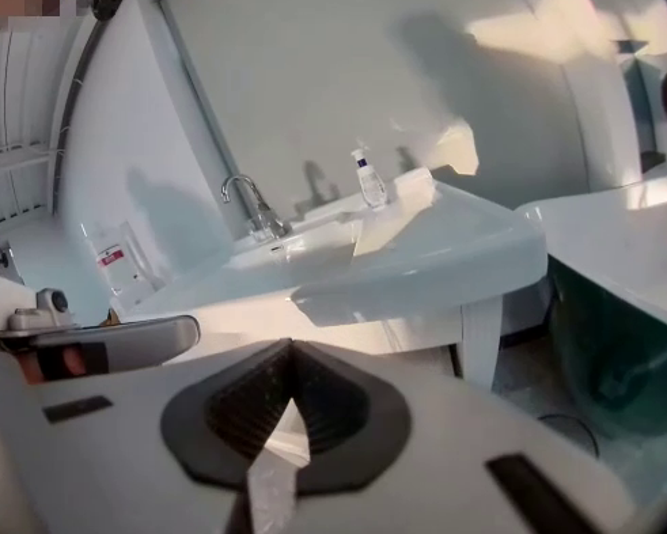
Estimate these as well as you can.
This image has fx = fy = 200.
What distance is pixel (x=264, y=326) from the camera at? Its depth is about 24.9 cm.
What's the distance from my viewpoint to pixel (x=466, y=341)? Maybe 22.6 cm.
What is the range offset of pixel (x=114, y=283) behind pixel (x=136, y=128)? It's 28.9 cm farther away.
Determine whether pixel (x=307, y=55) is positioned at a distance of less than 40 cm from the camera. No.
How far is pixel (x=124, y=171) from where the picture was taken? It's 75.6 cm away.
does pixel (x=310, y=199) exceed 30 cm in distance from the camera Yes.
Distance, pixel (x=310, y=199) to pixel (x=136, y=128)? Around 101.4 cm, point to point.
